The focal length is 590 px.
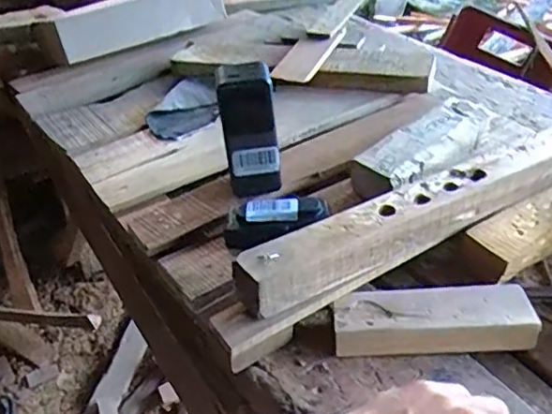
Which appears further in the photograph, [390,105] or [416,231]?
[390,105]

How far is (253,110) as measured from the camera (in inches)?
22.23

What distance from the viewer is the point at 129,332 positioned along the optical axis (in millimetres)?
1345

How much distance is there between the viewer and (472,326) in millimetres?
494

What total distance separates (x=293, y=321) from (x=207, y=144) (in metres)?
0.312

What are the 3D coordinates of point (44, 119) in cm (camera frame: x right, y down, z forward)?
(-31.9, -12.1, 80.8)

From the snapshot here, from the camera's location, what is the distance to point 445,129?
2.102ft

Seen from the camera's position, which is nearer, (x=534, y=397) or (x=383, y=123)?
(x=534, y=397)

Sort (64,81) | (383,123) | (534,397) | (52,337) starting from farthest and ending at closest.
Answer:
1. (52,337)
2. (64,81)
3. (383,123)
4. (534,397)

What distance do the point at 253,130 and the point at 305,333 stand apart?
7.91 inches

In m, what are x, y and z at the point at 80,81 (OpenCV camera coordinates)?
(-0.289, -0.185, 0.866)

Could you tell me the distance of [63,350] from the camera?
1.392 m

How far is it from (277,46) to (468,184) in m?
0.444

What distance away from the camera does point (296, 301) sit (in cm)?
50.5

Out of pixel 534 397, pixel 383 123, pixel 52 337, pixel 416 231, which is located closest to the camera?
pixel 534 397

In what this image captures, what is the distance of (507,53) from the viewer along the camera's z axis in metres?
1.774

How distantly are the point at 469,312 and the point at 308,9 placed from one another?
2.841 ft

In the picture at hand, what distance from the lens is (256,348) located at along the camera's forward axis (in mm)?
496

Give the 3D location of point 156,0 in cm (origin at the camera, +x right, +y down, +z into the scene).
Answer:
(-22.7, -39.0, 110.8)

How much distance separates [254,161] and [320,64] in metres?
0.290

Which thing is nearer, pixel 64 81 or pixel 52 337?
pixel 64 81

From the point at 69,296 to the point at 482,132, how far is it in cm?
120.4

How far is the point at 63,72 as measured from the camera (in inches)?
35.34
